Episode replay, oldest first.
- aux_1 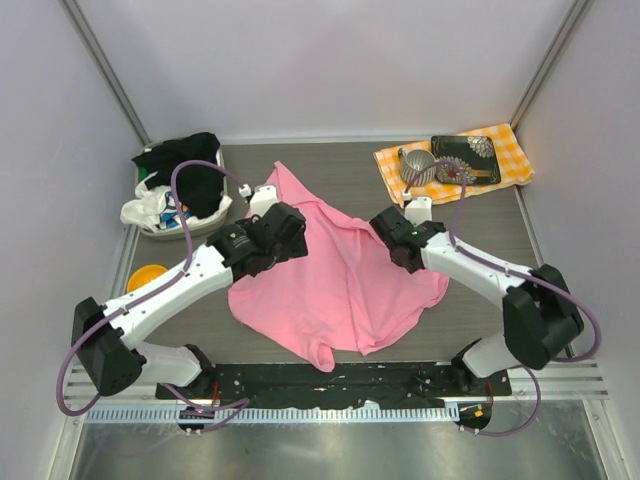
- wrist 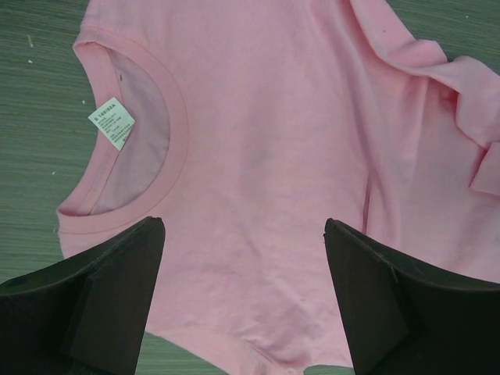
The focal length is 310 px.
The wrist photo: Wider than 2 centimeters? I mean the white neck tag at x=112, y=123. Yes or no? Yes.
